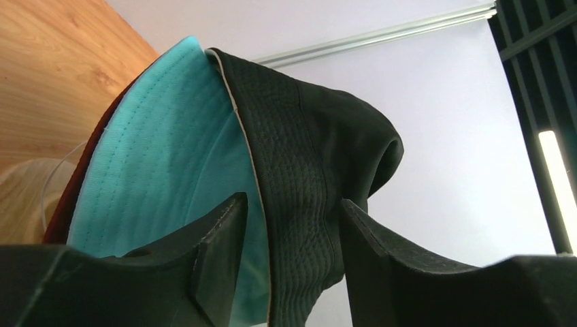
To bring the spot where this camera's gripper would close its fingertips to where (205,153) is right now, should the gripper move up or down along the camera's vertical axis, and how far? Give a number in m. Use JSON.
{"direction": "up", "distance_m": 0.026}

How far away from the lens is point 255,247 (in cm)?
16.7

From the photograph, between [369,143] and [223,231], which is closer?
[223,231]

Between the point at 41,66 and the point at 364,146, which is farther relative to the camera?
the point at 41,66

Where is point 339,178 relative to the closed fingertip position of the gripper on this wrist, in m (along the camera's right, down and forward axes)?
(0.028, -0.012, 0.026)

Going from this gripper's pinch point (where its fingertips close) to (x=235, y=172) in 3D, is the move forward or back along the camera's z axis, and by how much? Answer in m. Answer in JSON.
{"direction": "forward", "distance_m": 0.020}

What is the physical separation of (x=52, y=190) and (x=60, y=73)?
154 millimetres

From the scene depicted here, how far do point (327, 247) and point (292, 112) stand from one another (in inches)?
3.18

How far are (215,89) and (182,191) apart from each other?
0.061 meters

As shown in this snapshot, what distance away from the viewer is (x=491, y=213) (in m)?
0.849

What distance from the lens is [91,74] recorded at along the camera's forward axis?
36.7cm

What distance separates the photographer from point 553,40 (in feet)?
5.835

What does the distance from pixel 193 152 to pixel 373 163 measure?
0.106 metres

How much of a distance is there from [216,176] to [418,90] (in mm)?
836

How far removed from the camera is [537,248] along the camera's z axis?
84.7cm

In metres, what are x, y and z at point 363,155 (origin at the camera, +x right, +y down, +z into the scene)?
(0.042, -0.007, 0.178)

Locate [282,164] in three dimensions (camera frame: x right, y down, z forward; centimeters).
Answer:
(-0.6, -0.1, 14.8)

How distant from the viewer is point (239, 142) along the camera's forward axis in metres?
0.173

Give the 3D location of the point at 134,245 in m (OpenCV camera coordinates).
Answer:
(-0.078, 0.038, 0.142)

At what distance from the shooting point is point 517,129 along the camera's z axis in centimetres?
85.8

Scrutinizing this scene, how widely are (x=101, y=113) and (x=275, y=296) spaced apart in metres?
0.351

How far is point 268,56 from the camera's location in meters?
0.835

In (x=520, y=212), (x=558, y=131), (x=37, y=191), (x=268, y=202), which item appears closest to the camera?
(x=268, y=202)

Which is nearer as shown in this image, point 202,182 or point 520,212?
point 202,182

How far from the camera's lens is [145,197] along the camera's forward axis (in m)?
0.145

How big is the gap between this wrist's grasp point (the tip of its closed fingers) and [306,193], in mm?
10

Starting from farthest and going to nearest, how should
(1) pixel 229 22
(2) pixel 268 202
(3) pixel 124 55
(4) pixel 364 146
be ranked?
1. (1) pixel 229 22
2. (3) pixel 124 55
3. (4) pixel 364 146
4. (2) pixel 268 202
